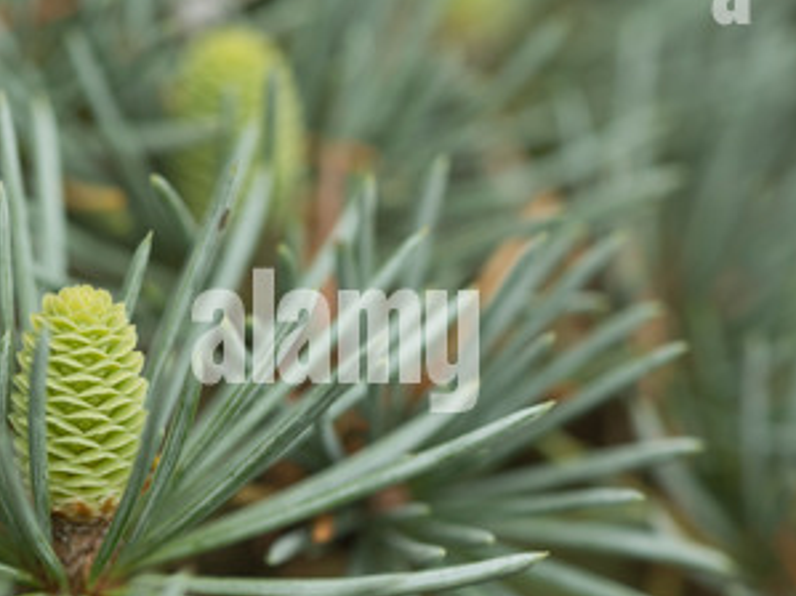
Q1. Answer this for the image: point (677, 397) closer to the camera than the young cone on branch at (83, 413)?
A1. Nope.

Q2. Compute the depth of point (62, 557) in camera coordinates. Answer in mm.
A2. 134

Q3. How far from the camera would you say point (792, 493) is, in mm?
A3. 173

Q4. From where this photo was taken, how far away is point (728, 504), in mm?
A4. 180

